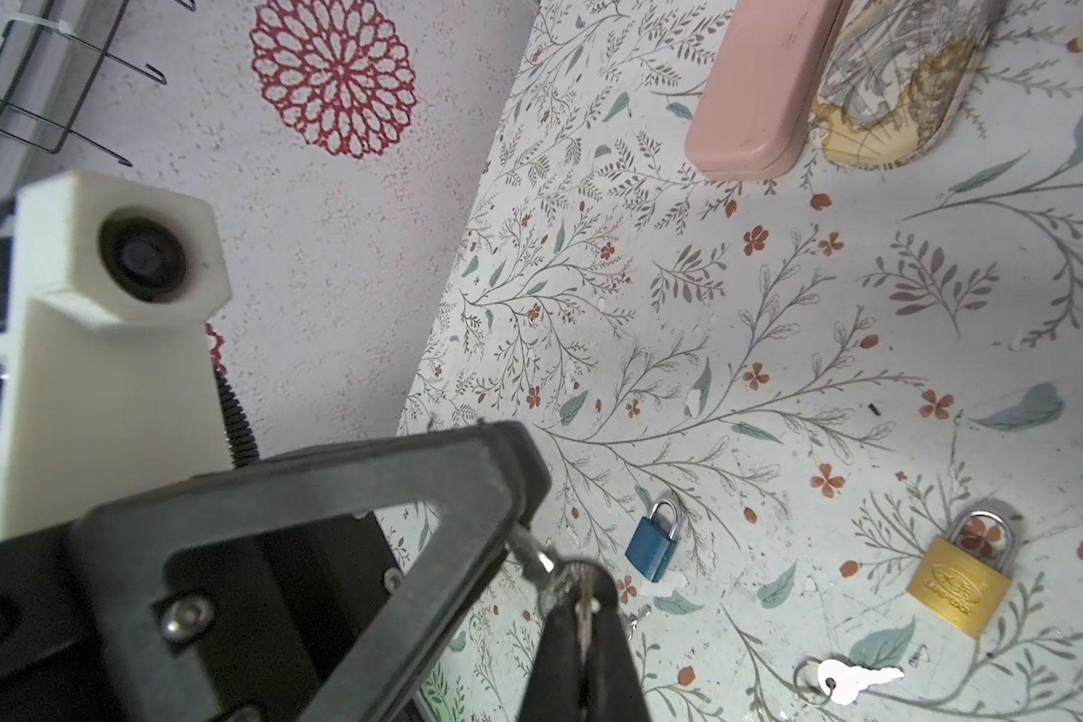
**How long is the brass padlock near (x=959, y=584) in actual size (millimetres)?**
~42 millimetres

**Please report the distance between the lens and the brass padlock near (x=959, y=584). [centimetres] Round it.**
~18 centimetres

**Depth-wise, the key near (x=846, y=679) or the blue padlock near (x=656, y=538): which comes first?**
the key

